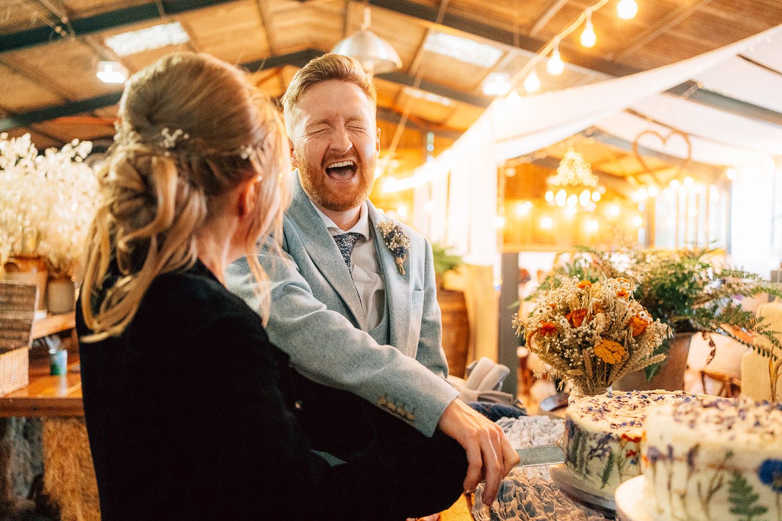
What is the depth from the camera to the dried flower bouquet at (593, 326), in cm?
120.9
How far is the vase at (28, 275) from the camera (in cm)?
244.1
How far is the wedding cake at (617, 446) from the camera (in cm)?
86.6
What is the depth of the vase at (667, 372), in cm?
155.8
